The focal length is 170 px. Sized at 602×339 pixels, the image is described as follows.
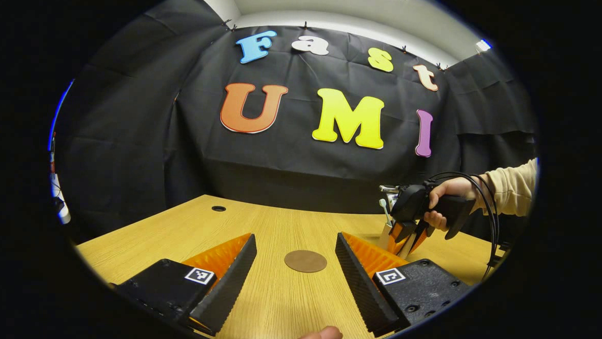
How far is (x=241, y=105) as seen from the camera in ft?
2.112

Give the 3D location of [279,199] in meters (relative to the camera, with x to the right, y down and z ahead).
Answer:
(-0.091, 0.146, 0.680)

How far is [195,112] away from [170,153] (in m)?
0.234

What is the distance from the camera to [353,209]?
721mm

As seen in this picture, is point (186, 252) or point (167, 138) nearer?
point (186, 252)

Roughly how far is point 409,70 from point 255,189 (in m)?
1.344

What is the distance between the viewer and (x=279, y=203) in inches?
26.82

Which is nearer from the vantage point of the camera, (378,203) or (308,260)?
(308,260)

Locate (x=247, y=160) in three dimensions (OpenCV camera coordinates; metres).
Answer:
(-0.222, -0.042, 0.646)

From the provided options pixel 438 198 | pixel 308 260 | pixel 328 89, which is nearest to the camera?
pixel 438 198

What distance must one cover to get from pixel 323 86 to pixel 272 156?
47.1cm

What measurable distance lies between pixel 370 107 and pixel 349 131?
21.1 cm

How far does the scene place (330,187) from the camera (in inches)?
27.60

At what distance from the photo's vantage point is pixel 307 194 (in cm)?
69.4

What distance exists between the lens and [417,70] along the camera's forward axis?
751mm

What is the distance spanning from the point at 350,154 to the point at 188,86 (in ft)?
2.865

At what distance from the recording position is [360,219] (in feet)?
2.090

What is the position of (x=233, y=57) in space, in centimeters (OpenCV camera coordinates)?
(-36.9, -69.6, 62.7)

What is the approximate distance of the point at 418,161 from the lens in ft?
2.441

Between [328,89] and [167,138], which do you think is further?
[328,89]

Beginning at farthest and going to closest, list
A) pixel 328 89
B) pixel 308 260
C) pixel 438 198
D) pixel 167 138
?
1. pixel 328 89
2. pixel 167 138
3. pixel 308 260
4. pixel 438 198

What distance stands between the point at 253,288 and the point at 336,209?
0.583 metres

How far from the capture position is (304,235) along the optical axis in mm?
427
